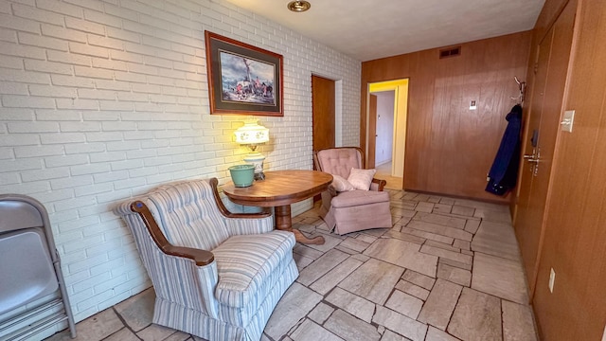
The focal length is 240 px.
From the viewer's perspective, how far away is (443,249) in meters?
2.46

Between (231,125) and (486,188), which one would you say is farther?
(486,188)

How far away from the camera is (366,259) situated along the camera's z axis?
2318mm

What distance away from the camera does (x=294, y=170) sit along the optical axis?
303 cm

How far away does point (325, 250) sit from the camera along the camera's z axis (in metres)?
2.49

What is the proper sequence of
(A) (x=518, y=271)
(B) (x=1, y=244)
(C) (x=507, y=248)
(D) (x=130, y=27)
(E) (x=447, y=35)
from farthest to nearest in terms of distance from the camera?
(E) (x=447, y=35)
(C) (x=507, y=248)
(A) (x=518, y=271)
(D) (x=130, y=27)
(B) (x=1, y=244)

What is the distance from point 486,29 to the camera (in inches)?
125

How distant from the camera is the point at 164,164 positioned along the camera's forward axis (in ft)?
6.56

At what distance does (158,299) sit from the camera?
1.60m

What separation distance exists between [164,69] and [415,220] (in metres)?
3.22

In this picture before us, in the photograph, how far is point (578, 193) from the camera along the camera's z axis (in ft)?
3.81

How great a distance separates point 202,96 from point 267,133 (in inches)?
26.7

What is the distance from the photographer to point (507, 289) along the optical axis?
6.08 feet

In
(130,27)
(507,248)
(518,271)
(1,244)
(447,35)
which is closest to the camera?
(1,244)

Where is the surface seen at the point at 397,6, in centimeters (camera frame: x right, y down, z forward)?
(95, -166, 246)

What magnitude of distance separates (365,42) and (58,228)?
12.6 feet

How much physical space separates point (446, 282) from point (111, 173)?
2.65 m

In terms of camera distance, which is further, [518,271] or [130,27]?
[518,271]

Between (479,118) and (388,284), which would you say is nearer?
(388,284)

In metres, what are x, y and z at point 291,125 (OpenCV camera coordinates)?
(-0.16, -0.59, 3.21)

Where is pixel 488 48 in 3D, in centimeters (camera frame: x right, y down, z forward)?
(266, -175, 352)

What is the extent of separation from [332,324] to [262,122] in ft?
6.85

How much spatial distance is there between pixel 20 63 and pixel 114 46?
494mm
